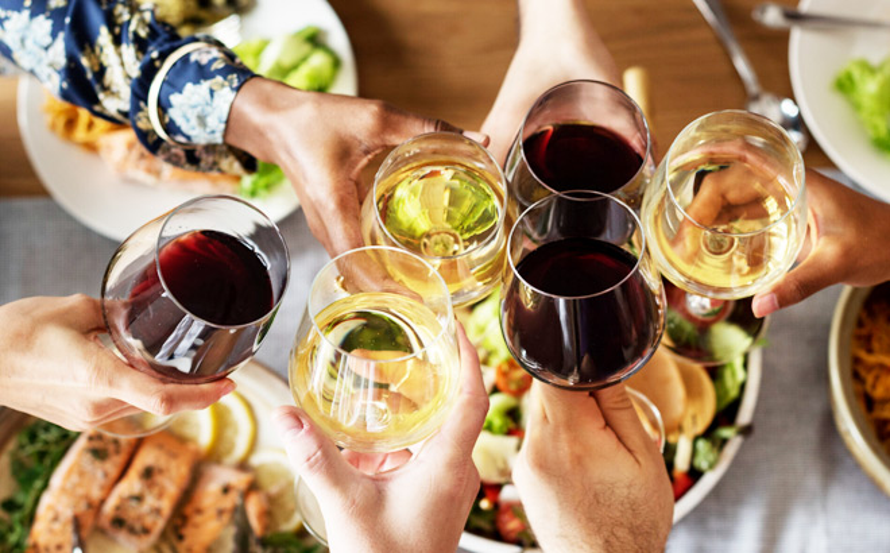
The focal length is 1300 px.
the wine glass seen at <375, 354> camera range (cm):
73.7
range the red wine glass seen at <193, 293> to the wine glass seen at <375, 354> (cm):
10.8
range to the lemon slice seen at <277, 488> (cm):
94.1
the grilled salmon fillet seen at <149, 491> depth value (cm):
92.8
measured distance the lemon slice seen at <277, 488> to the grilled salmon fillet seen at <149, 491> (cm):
9.1
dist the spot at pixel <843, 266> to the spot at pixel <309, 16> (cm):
46.5
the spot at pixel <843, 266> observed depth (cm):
82.5
